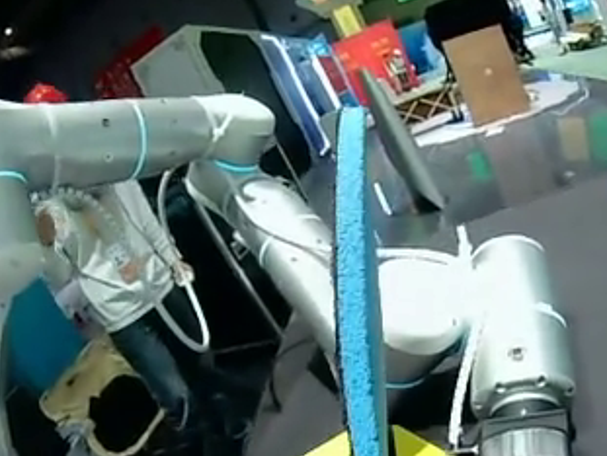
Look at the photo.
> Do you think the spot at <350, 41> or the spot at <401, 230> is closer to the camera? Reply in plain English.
Between the spot at <350, 41> and the spot at <401, 230>, the one closer to the camera is the spot at <401, 230>.
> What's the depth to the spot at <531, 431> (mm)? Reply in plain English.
In this image, the depth of the spot at <531, 431> is roughly 213 millimeters.
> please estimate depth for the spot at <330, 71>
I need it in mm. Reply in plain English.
Seen from the camera, the spot at <330, 71> lies at a depth of 6966 millimeters.
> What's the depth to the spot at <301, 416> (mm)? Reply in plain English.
The distance between the lens and the spot at <301, 416> is 548 millimeters.
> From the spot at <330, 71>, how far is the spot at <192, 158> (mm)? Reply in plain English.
The vector from the spot at <330, 71> to the spot at <192, 158> has a length of 6992 millimeters.
